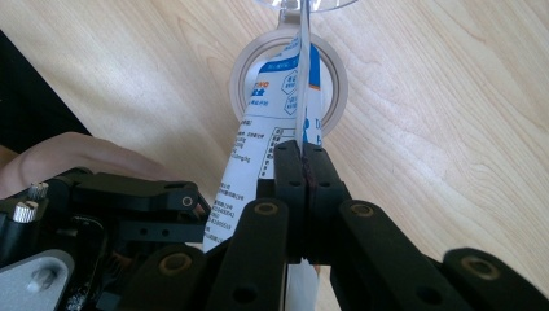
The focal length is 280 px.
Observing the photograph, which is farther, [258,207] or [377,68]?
[377,68]

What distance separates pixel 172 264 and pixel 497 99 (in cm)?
34.5

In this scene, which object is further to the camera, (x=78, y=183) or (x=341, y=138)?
(x=341, y=138)

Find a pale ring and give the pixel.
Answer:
(338, 84)

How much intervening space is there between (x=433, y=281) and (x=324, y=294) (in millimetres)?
281

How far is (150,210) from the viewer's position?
135mm

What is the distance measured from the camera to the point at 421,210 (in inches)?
11.55

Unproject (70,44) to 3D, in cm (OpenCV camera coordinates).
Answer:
(-19.7, -10.7, 27.1)

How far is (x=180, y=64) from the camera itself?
27.4 centimetres

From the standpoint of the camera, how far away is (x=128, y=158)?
17.8 centimetres

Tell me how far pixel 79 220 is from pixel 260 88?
11.1 centimetres

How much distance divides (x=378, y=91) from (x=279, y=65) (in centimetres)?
15.4

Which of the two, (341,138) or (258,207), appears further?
(341,138)

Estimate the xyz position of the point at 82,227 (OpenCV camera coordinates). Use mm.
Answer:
(-86, 32, 125)

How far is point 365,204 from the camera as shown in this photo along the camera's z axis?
0.253ft

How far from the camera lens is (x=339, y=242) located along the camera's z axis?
0.074 metres

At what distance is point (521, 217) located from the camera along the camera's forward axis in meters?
0.297

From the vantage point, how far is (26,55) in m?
0.271
